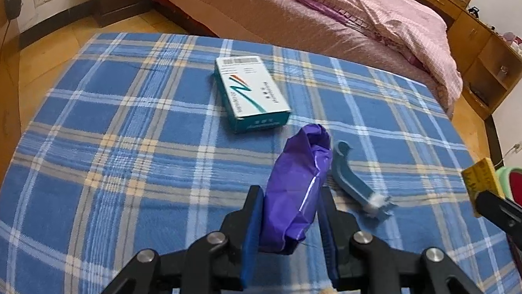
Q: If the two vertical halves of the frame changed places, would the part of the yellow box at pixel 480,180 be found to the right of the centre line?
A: no
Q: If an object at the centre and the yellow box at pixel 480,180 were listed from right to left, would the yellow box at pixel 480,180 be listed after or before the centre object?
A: before
